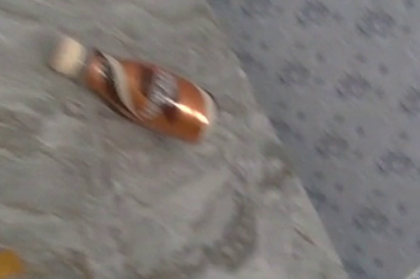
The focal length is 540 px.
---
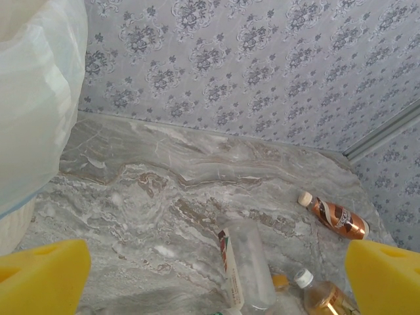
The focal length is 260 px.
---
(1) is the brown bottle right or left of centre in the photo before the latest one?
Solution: left
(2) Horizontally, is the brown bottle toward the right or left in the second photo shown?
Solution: right
